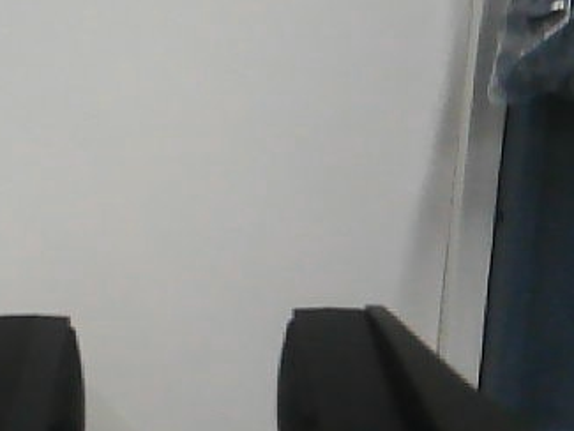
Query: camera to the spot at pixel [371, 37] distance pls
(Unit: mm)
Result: The depth is 576 millimetres.
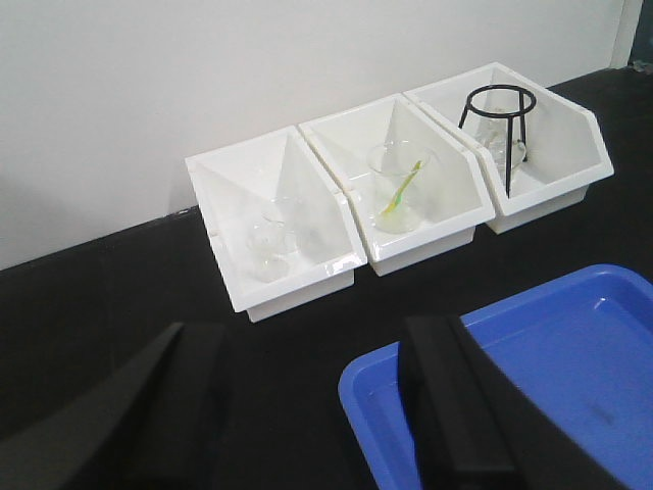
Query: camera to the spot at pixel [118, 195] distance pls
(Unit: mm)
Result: The depth is 718 millimetres.
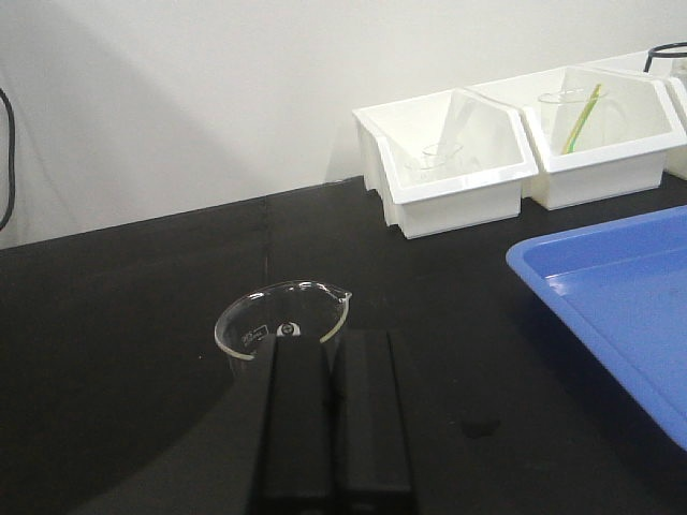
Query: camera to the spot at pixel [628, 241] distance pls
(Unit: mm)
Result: The depth is 460 millimetres.
